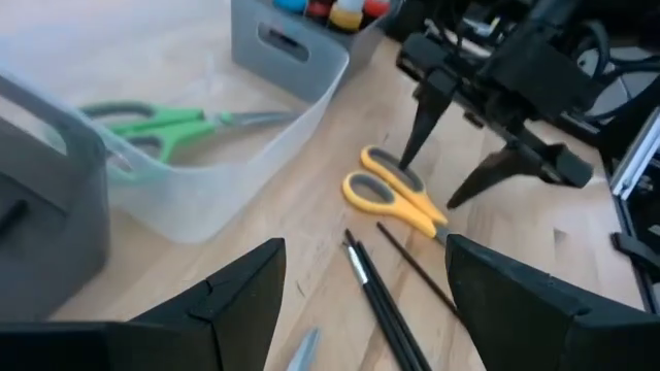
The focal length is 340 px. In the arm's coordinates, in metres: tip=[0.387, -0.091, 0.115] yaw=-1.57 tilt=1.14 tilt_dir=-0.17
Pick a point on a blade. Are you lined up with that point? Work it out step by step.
Blade: pixel (300, 349)
Where the gripper would land if lowered straight down: (274, 358)
Gap right in the image ≈ 0.015 m
Gap up in the image ≈ 0.005 m
Image right, in the arm's axes = (cos(yaw), sin(yaw)) = (cos(-1.57), sin(-1.57)) = (0.001, -1.000)
Image up, in the arm's axes = (-sin(yaw), cos(yaw)) = (1.000, 0.001)
Move = gap right · image right + gap up · image up = 0.015 · (0.001, -1.000) + 0.005 · (1.000, 0.001) = (0.005, -0.015) m
Target = tip + move = (0.387, -0.091) + (0.005, -0.015) = (0.392, -0.106) m
Distance to move = √(0.005² + (-0.015)²) = 0.016 m
Lined up (within 0.02 m)? 0.016 < 0.02, so yes
